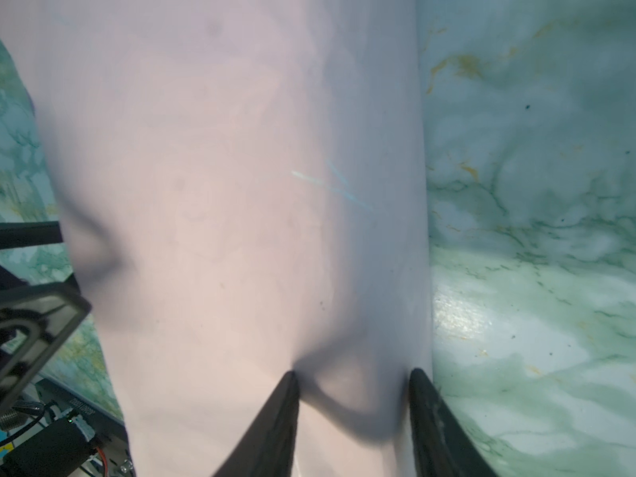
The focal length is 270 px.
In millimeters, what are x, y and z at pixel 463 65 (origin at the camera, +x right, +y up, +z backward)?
(63, 70, -106)

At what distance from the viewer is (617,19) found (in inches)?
3.16

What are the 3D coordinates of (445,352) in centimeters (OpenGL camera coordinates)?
(7.3, -6.1, -14.5)

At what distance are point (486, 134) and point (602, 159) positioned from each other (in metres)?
0.045

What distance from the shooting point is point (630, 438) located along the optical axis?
4.42 inches

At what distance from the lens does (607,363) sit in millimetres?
109

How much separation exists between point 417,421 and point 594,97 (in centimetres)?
12.9

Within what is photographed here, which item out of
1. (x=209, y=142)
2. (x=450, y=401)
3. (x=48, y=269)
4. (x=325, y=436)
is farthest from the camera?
(x=48, y=269)

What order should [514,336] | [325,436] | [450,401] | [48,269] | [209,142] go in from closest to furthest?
[209,142], [325,436], [514,336], [450,401], [48,269]

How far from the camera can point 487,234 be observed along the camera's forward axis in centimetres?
11.9

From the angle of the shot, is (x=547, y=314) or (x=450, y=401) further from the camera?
(x=450, y=401)

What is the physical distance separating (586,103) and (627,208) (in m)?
0.044

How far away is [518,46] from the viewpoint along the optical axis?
0.096 meters

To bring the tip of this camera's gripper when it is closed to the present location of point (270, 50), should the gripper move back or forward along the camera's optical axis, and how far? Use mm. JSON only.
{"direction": "back", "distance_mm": 21}

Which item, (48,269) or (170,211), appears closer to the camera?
(170,211)

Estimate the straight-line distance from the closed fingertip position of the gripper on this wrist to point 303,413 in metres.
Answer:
0.020

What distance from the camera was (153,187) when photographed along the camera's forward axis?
0.087 meters

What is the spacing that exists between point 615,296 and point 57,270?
1.526 feet

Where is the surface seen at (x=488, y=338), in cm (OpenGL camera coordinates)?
(9.1, -5.0, -13.2)

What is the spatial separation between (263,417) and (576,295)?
0.138m

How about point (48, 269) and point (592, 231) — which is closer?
point (592, 231)

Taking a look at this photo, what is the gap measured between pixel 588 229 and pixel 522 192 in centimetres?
3.1

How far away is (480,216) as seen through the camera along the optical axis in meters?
0.118

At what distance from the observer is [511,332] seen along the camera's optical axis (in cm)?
12.5

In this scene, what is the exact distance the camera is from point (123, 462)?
0.388 metres

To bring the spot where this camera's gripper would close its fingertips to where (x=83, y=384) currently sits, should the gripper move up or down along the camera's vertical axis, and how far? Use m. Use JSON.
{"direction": "down", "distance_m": 0.126}

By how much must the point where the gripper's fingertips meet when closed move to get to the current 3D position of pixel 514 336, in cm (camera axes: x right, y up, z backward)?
(8.9, 0.1, -3.1)
